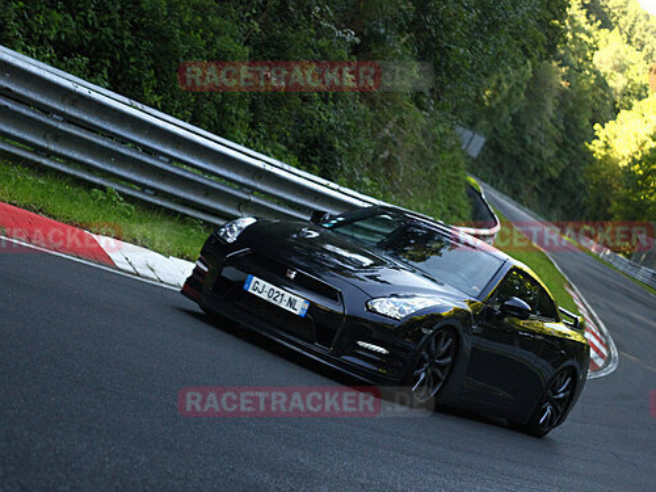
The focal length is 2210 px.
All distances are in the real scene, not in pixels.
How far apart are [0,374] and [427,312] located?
20.3 feet

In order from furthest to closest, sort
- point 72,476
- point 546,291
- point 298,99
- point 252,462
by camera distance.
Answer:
point 298,99 → point 546,291 → point 252,462 → point 72,476

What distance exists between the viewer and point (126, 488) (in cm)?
822

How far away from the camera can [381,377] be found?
15401 mm

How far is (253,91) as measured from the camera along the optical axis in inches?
1391

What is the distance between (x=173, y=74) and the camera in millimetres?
30353

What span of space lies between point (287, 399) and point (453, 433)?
266cm

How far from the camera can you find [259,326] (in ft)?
52.0

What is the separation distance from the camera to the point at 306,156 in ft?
128

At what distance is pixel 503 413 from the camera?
18.5 meters

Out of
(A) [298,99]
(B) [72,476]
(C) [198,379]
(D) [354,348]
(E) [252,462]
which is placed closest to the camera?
(B) [72,476]

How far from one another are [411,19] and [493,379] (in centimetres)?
3482

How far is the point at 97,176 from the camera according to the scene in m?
23.3

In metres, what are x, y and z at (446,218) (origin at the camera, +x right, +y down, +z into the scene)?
(3.31, -0.77, 61.67)

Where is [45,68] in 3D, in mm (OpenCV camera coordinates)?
(-2859, -1791, 22371)

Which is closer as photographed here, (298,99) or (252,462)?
(252,462)

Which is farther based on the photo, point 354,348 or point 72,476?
point 354,348

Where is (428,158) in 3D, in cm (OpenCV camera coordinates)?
(285, -249, 6284)

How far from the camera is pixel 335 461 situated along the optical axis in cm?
1129

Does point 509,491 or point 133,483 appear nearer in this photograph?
point 133,483

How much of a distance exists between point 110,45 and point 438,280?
42.7 feet

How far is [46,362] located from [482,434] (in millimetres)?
6448

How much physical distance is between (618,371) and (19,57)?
18.0 meters
